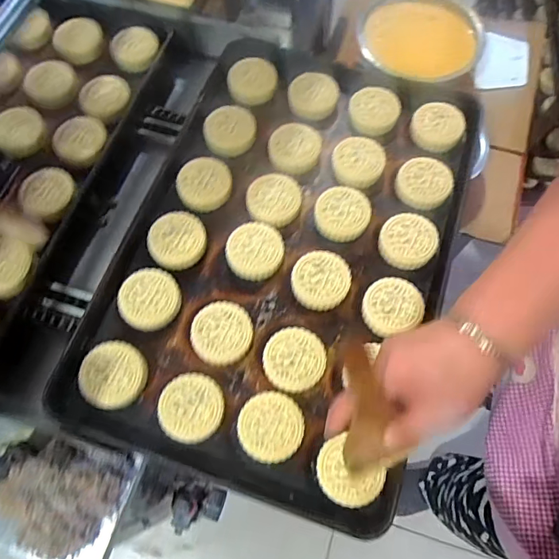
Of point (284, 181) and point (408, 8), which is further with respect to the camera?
point (408, 8)

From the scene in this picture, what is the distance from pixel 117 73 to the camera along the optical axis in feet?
2.259

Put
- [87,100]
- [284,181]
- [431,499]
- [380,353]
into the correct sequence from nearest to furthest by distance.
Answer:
[380,353], [284,181], [87,100], [431,499]

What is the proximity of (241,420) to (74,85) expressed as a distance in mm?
565

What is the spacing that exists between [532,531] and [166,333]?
1.607 ft

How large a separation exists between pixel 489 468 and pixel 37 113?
793 millimetres

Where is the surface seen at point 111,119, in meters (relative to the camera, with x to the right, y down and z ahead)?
(-0.246, -0.234, 0.652)

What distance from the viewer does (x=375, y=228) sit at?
0.613 m

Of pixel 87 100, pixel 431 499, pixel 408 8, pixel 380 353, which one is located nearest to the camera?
pixel 380 353

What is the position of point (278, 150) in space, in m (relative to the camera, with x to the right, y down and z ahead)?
(-0.001, -0.180, 0.621)

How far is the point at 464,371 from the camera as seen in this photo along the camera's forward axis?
0.338m

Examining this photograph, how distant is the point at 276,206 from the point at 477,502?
0.532m

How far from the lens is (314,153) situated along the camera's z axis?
2.045ft

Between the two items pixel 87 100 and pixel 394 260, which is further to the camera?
pixel 87 100

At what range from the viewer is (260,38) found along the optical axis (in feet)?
2.259

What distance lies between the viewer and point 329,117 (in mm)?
657

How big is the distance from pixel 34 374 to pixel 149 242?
0.242 metres

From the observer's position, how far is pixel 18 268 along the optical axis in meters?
0.557

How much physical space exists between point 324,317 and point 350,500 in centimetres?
20.4

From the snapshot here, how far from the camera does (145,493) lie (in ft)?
2.507

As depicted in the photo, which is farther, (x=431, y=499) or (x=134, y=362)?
(x=431, y=499)

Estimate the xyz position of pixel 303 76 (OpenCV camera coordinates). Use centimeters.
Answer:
(3.5, -30.1, 66.1)

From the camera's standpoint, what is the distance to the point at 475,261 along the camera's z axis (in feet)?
4.649
